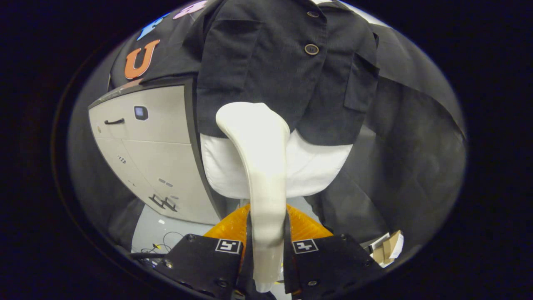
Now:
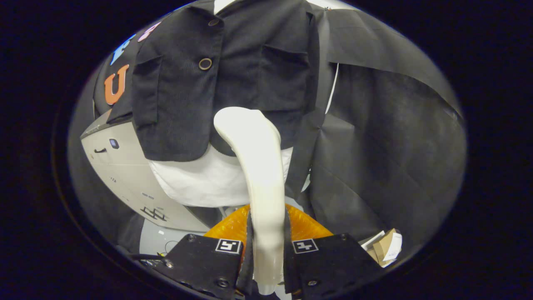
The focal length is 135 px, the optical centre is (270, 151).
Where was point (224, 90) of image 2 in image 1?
[321, 79]
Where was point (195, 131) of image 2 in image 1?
[288, 111]
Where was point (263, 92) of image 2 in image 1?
[349, 91]
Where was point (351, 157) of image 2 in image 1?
[369, 161]
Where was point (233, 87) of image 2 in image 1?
[331, 80]
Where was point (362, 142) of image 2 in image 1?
[381, 149]
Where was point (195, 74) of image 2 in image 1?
[300, 55]
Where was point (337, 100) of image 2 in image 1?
hidden
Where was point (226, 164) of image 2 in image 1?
[301, 152]
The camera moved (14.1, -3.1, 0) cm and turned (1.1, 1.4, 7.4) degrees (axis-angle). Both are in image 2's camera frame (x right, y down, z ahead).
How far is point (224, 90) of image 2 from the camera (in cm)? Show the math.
Match in image 1: (321, 79)
Lens distortion: too large to triangulate
Depth ≈ 18.5 cm
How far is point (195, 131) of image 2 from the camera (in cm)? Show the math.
Match in image 1: (288, 111)
Lens distortion: too large to triangulate
Depth ≈ 20.1 cm
